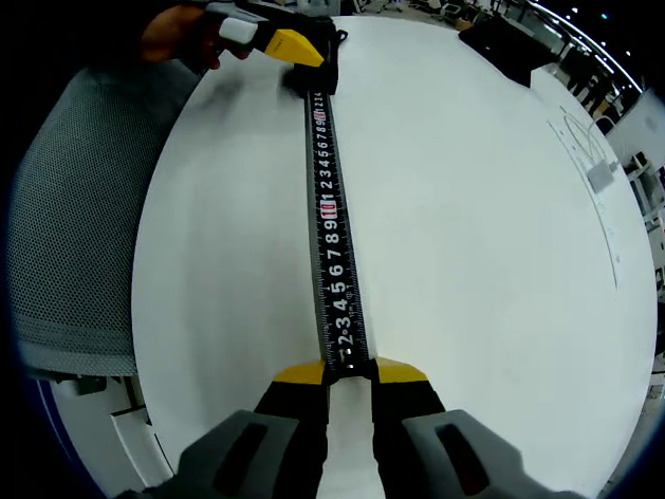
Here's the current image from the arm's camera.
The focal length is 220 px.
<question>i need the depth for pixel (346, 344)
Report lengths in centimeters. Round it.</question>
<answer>11 cm.</answer>
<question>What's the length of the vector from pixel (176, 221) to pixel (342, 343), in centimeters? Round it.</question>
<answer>17 cm.</answer>
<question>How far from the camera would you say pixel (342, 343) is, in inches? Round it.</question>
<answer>4 in.</answer>
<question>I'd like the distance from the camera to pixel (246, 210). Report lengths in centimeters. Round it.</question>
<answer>16 cm.</answer>
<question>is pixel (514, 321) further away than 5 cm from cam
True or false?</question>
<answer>True.</answer>
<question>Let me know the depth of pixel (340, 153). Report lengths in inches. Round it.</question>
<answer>7 in.</answer>
